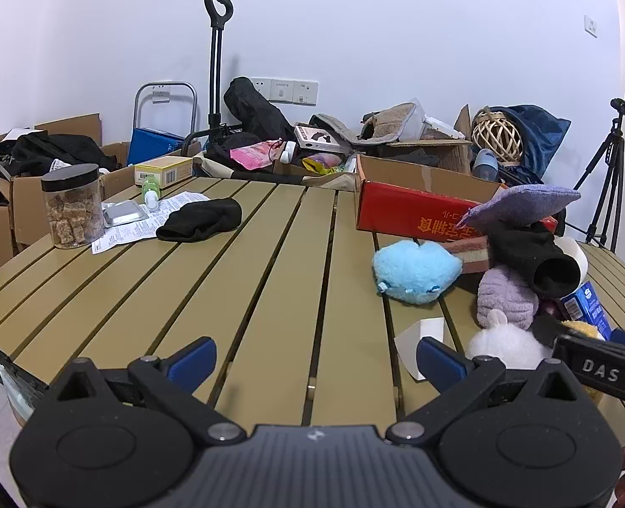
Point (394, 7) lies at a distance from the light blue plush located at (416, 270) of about 109.7 cm.
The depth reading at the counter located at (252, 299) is 27.4 cm.
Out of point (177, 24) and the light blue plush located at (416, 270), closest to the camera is the light blue plush located at (416, 270).
